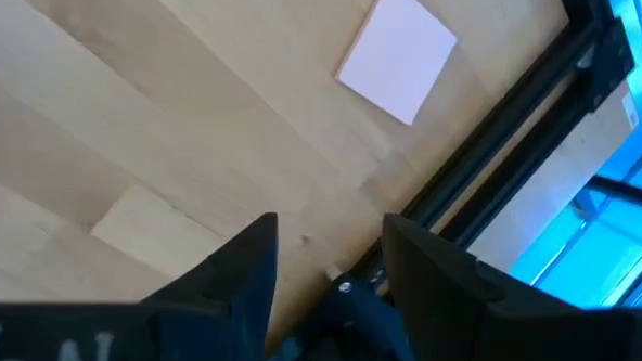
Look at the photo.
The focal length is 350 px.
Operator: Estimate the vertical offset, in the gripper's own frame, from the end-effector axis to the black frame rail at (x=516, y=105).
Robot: 0.4 centimetres up
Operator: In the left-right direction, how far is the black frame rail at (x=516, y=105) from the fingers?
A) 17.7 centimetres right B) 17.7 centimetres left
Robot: A) 17.7 centimetres right
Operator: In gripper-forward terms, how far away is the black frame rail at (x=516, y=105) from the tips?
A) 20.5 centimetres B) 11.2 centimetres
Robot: A) 20.5 centimetres
